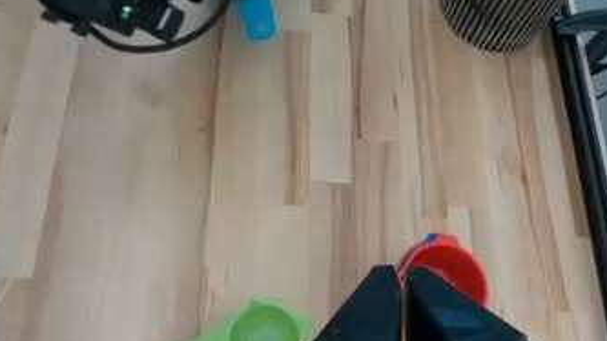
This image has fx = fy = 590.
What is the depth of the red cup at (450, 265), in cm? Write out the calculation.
Actual size ≈ 7.0 cm
Endpoints: (405, 254), (484, 274)
Apparent size = √((484 - 405)² + (274 - 254)²) = 81 px
Depth = focal length × actual size / apparent size = 590 × 7.0 / 81 = 51.0 cm
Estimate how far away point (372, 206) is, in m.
0.579
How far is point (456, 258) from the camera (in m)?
0.507
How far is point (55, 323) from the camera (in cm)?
47.8
